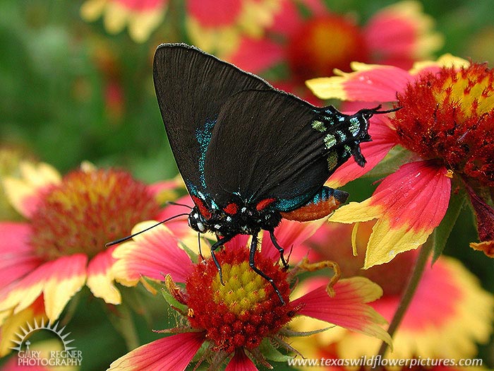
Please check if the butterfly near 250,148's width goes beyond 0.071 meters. no
